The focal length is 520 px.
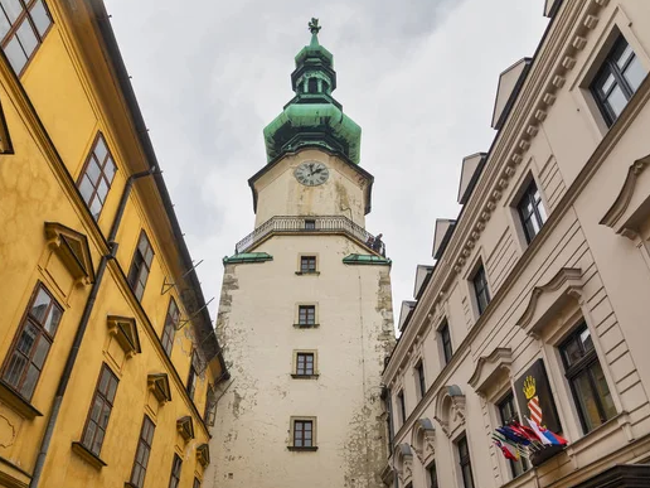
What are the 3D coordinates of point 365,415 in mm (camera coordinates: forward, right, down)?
(21080, 1661, 6991)

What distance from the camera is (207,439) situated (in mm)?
19257

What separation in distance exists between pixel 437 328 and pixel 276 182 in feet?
61.4

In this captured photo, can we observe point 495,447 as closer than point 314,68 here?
Yes

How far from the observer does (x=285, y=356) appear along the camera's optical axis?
22.6 m

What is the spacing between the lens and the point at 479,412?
417 inches

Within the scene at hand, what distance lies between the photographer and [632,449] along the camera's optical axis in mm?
6058

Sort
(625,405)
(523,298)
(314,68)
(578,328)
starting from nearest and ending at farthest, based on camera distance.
(625,405) < (578,328) < (523,298) < (314,68)

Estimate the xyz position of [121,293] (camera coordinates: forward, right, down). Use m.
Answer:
(10.66, -4.26, 1.03)

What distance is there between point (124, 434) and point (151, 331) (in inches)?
99.9

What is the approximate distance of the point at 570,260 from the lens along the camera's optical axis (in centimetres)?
784

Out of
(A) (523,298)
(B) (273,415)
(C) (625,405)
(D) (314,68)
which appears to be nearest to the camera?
(C) (625,405)

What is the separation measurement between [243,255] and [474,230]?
16409 millimetres

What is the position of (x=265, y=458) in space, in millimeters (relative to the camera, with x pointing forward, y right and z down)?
(20084, -2346, 8374)

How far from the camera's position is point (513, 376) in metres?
9.26

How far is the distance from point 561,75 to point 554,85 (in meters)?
0.18

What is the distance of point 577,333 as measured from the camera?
25.4ft

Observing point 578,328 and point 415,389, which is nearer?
point 578,328

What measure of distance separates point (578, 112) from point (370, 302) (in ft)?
56.9

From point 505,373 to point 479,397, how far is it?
1.39 meters

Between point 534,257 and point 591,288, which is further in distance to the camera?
point 534,257

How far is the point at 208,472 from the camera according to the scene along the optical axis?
64.3 feet

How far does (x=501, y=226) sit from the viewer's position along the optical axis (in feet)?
34.2
